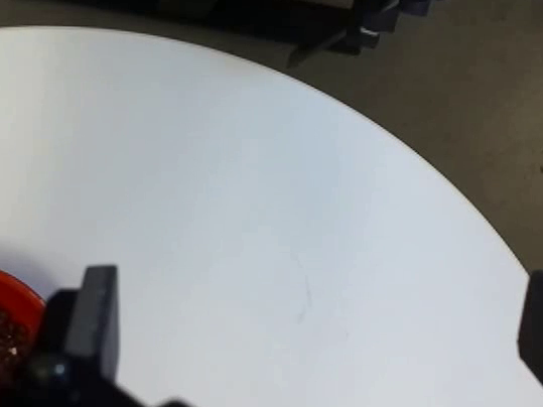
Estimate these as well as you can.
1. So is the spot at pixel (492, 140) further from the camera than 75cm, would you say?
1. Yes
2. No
1. Yes
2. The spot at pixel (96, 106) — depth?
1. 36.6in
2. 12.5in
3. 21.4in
3. 21.4in
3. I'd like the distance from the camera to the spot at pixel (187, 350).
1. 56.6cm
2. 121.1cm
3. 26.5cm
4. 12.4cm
1. 56.6cm
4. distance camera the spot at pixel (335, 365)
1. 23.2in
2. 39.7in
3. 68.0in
1. 23.2in
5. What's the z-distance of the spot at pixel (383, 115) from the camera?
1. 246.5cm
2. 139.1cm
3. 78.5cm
2. 139.1cm
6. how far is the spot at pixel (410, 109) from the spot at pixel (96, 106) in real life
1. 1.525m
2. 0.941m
2. 0.941m
